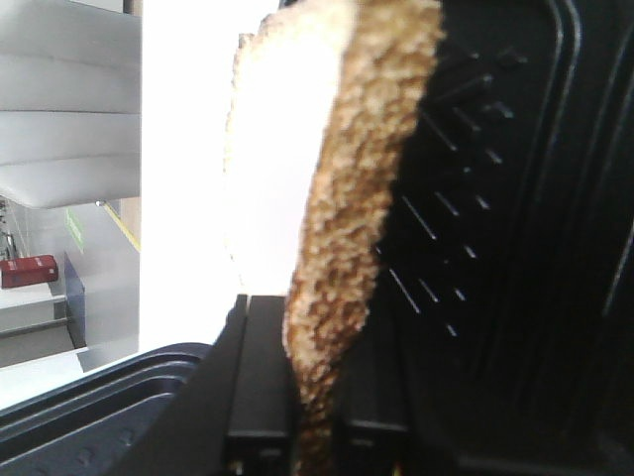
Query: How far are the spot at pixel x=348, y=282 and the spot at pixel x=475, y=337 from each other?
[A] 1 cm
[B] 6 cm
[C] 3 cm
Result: [B] 6 cm
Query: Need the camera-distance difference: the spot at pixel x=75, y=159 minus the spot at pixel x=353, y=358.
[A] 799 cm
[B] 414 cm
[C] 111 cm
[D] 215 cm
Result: [C] 111 cm
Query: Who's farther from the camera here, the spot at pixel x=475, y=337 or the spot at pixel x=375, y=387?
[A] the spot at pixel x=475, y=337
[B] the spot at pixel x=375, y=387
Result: [A] the spot at pixel x=475, y=337
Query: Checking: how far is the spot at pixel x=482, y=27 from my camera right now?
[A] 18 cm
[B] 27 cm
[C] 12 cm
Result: [C] 12 cm
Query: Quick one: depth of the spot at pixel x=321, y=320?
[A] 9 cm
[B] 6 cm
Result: [A] 9 cm
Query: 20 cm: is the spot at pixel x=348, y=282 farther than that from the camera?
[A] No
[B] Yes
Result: [A] No
